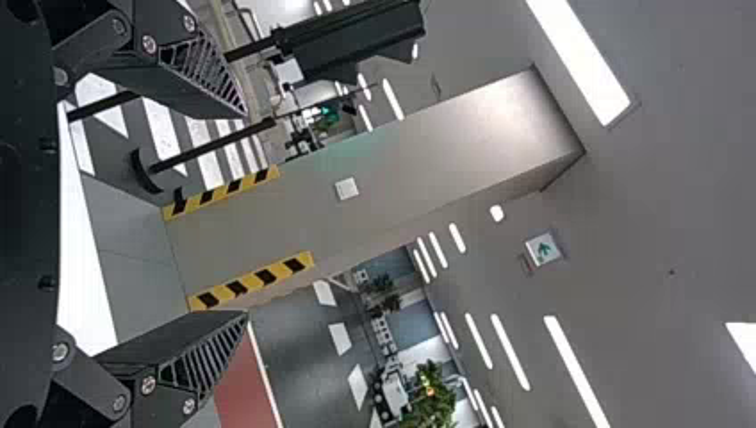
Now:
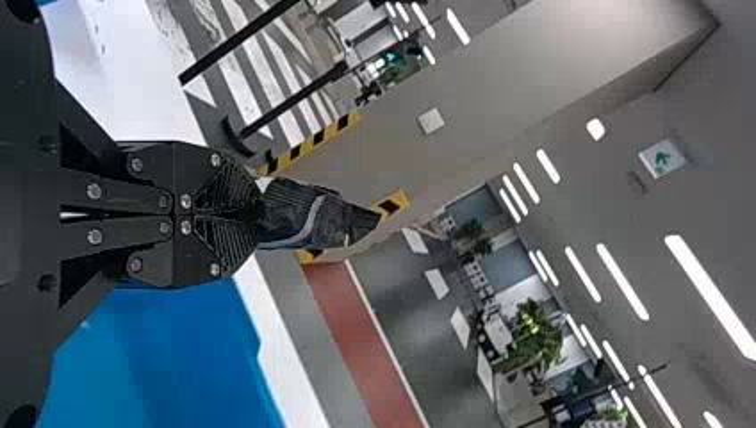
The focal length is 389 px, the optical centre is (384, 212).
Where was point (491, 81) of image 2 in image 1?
[405, 162]
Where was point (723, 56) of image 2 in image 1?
[587, 176]
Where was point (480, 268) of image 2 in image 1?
[386, 324]
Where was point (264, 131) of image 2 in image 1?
[179, 168]
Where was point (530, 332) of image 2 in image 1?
[426, 394]
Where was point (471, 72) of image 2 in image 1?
[389, 151]
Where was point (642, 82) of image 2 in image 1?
[531, 184]
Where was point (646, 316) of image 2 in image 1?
[527, 386]
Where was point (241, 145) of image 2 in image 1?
[148, 181]
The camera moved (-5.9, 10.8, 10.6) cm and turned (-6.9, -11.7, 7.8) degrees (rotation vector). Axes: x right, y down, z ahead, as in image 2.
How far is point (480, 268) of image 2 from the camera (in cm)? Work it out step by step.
Same point in image 1: (386, 324)
Lens distortion: small
With the camera's turn undone = (386, 324) rotated by (6.9, 11.7, -7.8) degrees = (478, 270)
Shift in x = 478 - 480 = -2 px, too small to triangulate
Depth ≈ 1122.6 cm
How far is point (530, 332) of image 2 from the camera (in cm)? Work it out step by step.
Same point in image 1: (426, 394)
Lens distortion: small
With the camera's turn undone = (426, 394) rotated by (6.9, 11.7, -7.8) degrees = (527, 334)
Shift in x = 527 - 530 = -3 px, too small to triangulate
Depth ≈ 874.2 cm
